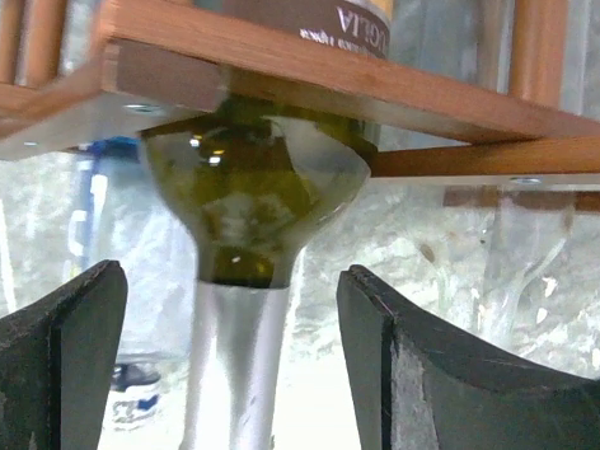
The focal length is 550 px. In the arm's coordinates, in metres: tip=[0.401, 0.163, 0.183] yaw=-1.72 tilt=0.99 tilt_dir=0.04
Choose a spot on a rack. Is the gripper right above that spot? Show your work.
Rack: pixel (165, 46)
Spot straight below the gripper: (243, 276)
Gap right in the picture ≈ 0.010 m, ignoring height (the point only appears left of the landing spot because of the viewpoint)
Gap up in the picture ≈ 0.039 m
Picture right, in the arm's axes = (cos(yaw), sin(yaw)) = (cos(-1.72), sin(-1.72)) = (-0.149, -0.989)
Picture up, in the arm's axes = (-sin(yaw), cos(yaw)) = (0.989, -0.149)
Move = gap right * picture right + gap up * picture up = 0.010 * (-0.149, -0.989) + 0.039 * (0.989, -0.149) = (0.037, -0.016) m
New position = tip + move = (0.401, 0.163) + (0.037, -0.016) = (0.438, 0.147) m
Length of the move = sqrt(0.037^2 + (-0.016)^2) = 0.040 m
Lined up (within 0.02 m)? 0.040 >= 0.02, so no
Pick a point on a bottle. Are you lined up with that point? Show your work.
Bottle: pixel (259, 169)
Spot straight below the gripper: (243, 276)
Gap right in the picture ≈ 0.010 m
Gap up in the picture ≈ 0.028 m
Picture right, in the arm's axes = (cos(yaw), sin(yaw)) = (cos(-1.72), sin(-1.72)) = (-0.149, -0.989)
Picture up, in the arm's axes = (-sin(yaw), cos(yaw)) = (0.989, -0.149)
Move = gap right * picture right + gap up * picture up = 0.010 * (-0.149, -0.989) + 0.028 * (0.989, -0.149) = (0.026, -0.014) m
New position = tip + move = (0.401, 0.163) + (0.026, -0.014) = (0.427, 0.149) m
Length of the move = sqrt(0.026^2 + (-0.014)^2) = 0.030 m
Lined up (within 0.02 m)? 0.030 >= 0.02, so no
